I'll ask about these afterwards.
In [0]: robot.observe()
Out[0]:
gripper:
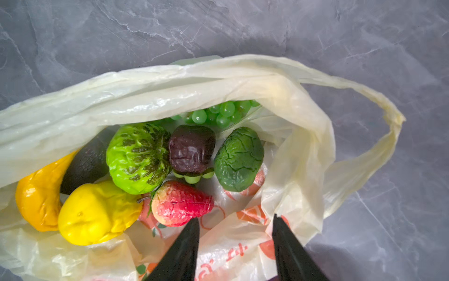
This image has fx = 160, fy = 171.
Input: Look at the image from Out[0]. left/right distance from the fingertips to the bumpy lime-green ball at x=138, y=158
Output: 9.4 cm left.
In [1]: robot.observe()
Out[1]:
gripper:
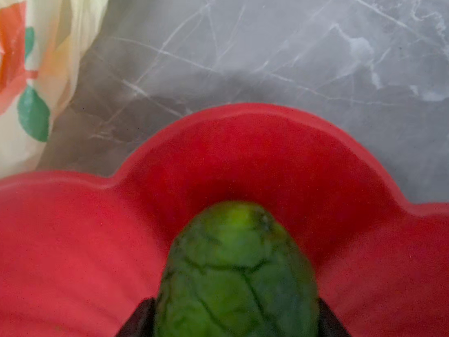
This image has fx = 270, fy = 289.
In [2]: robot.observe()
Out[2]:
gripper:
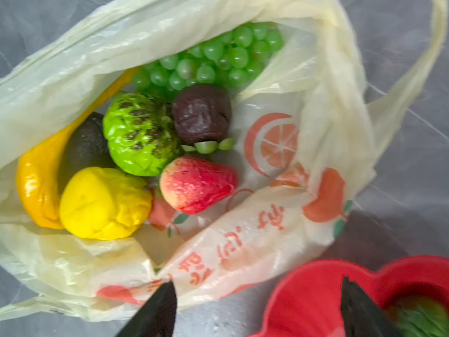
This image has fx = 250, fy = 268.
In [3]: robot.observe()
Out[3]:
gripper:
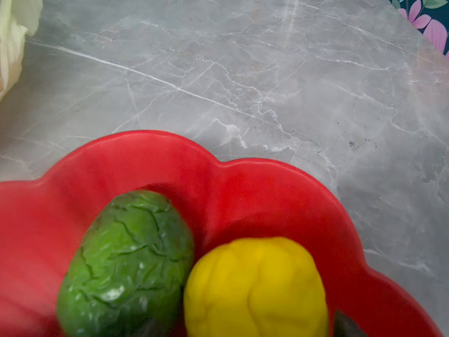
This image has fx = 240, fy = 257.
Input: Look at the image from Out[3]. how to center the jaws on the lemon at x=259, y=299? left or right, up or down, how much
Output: 0.6 cm right and 1.7 cm up.
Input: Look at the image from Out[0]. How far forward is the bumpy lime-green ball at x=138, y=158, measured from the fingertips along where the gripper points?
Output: 7.1 cm.
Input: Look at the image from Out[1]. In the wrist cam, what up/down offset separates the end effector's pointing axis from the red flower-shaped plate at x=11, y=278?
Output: 1.0 cm up.
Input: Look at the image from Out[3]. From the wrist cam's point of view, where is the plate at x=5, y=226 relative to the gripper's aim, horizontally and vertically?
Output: 11.2 cm left and 2.5 cm up.
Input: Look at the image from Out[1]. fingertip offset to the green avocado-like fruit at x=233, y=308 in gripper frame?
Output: 0.2 cm right, 2.5 cm up and 1.7 cm back.
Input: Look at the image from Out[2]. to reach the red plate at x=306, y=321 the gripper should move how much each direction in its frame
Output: 4.3 cm right, 11.4 cm down and 5.8 cm forward.
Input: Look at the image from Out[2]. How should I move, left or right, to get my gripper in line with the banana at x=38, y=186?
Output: Left.
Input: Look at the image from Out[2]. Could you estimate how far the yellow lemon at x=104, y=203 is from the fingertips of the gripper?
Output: 17.1 cm.
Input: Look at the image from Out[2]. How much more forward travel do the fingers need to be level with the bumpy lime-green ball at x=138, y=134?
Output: 13.4 cm.
